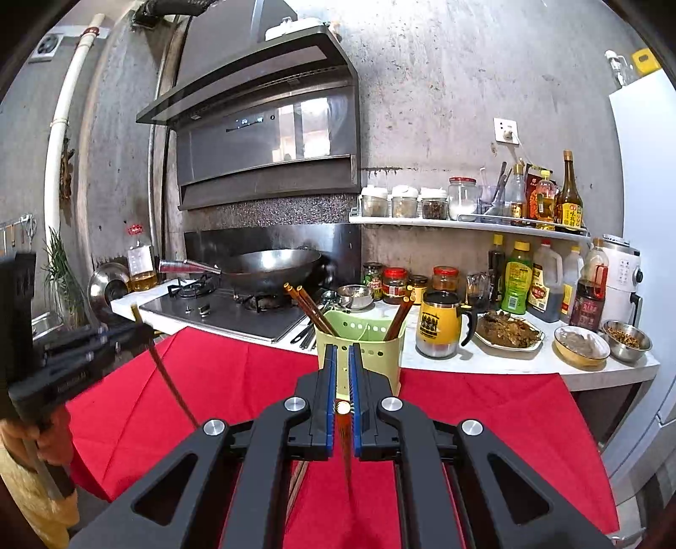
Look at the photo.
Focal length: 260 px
What is the depth value of the spot at (x=201, y=224)? Answer in a sentence.
Answer:
The distance from the camera to the spot at (x=201, y=224) is 1.118 metres.
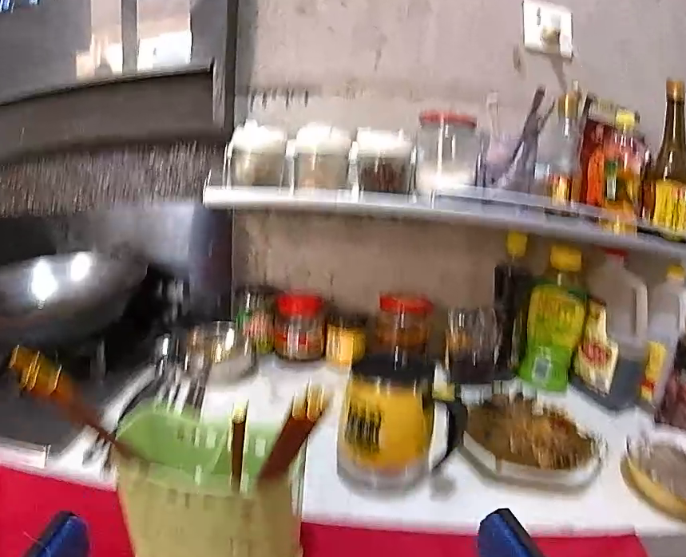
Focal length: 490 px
What is the depth value of the spot at (x=420, y=26)? Answer in a sentence.
Answer:
The distance from the camera to the spot at (x=420, y=26) is 0.734 metres.
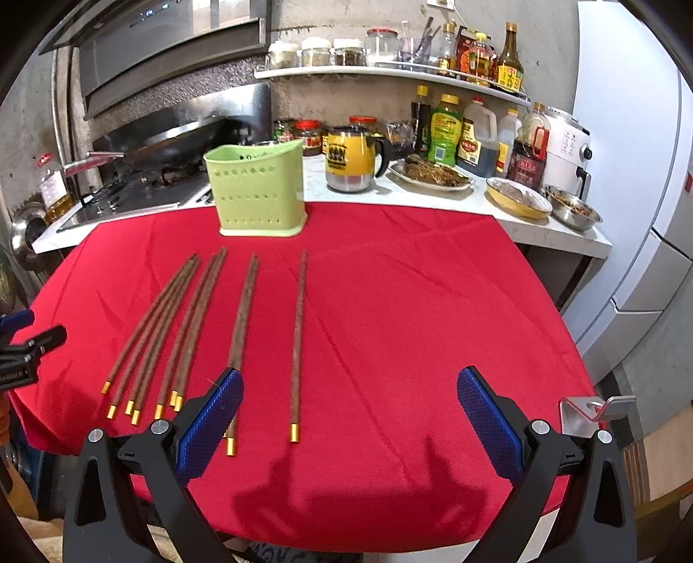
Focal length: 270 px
What is the depth value of the spot at (x=519, y=368)? Answer in a sentence.
Answer:
The distance from the camera to the spot at (x=519, y=368) is 0.233 metres.
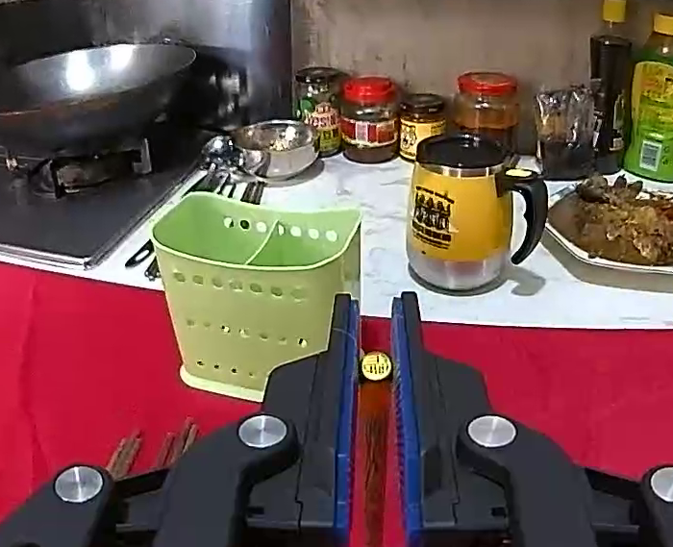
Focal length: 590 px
What is the depth value of the spot at (x=140, y=185)? Answer in a sentence.
Answer:
The distance from the camera to the spot at (x=140, y=185) is 0.774 metres.
